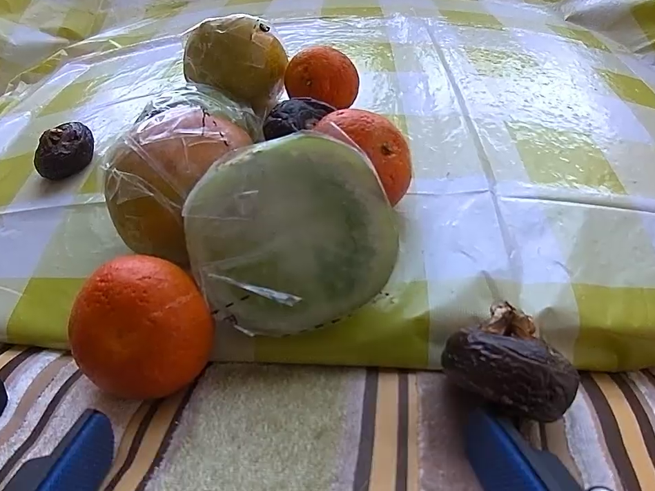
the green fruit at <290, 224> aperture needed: 2.4 inches
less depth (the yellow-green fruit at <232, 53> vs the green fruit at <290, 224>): the green fruit
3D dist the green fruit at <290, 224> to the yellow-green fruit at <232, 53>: 4.8 inches
